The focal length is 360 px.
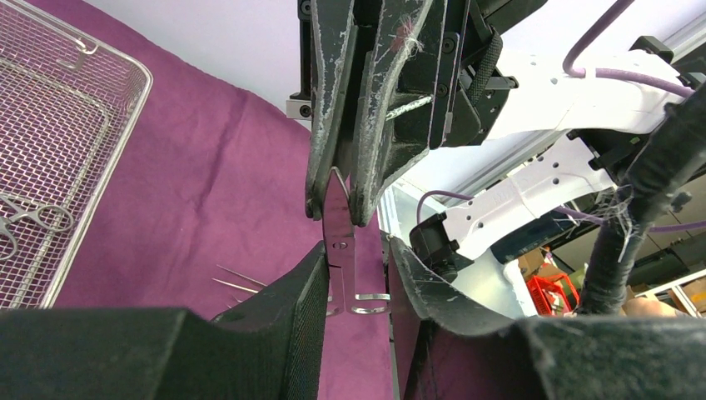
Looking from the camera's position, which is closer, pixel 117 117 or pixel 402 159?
pixel 402 159

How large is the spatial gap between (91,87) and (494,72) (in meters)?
0.437

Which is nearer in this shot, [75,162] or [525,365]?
[525,365]

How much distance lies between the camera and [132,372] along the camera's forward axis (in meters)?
0.030

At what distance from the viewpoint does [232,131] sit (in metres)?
0.540

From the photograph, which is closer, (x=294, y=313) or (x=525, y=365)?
(x=525, y=365)

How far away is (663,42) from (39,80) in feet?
2.871

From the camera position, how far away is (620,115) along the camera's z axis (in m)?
0.320

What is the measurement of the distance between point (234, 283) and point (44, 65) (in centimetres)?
31.4

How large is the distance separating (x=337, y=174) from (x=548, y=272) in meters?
3.189

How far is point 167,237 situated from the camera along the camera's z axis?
0.379m

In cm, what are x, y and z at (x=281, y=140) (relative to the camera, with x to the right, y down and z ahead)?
(-13.1, -10.1, 61.2)

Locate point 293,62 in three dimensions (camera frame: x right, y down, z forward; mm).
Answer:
(-113, -238, 619)

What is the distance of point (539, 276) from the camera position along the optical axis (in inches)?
107.78

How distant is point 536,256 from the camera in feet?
9.223

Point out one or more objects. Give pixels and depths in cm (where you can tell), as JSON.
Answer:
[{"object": "tray", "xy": [137, 109], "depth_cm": 36.6}, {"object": "steel ring-handled instrument", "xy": [340, 229]}]

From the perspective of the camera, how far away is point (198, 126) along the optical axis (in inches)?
19.66

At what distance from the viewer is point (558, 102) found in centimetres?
29.5
